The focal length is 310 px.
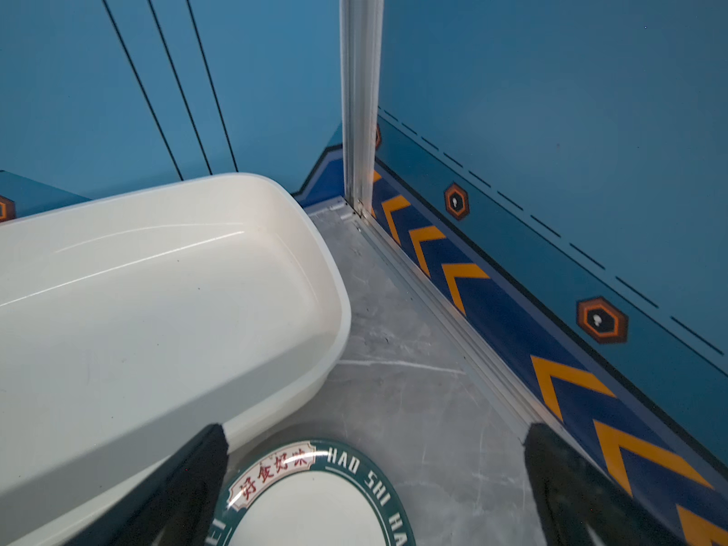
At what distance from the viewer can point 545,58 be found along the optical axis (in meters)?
0.244

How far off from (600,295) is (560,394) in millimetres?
136

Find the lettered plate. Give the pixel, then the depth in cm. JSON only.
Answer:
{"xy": [313, 510], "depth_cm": 27.3}

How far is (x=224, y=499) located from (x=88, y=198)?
363 mm

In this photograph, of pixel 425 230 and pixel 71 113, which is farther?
pixel 425 230

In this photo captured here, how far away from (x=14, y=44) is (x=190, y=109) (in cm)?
14.2

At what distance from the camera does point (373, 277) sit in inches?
17.24

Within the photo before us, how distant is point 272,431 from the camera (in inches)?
12.34

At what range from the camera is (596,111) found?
0.227 m

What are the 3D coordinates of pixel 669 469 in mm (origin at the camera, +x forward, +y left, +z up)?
(272, -278, -166)

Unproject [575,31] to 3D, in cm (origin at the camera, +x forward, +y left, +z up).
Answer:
(22.0, -16.0, 17.1)

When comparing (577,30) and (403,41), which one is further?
(403,41)

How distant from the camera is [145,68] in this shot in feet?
1.104

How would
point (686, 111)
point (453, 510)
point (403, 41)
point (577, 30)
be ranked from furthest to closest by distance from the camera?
point (403, 41) → point (453, 510) → point (577, 30) → point (686, 111)

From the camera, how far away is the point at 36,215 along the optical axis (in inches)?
14.20

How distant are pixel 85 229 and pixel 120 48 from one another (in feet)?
0.664

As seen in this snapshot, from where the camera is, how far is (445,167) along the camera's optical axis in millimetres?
383

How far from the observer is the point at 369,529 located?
263 millimetres
